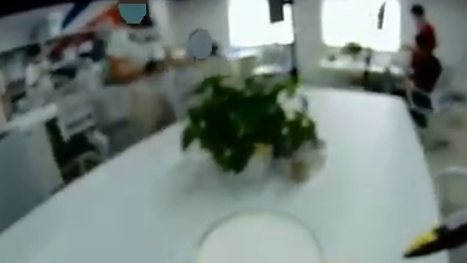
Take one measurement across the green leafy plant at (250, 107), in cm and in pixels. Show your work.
Physical size: about 23.9 cm
Edges: (249, 160), (252, 78)
Size in pixels = sqrt((252 - 249)^2 + (160 - 78)^2) = 82 px
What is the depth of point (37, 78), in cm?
322.5
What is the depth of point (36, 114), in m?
2.079
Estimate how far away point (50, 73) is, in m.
3.423
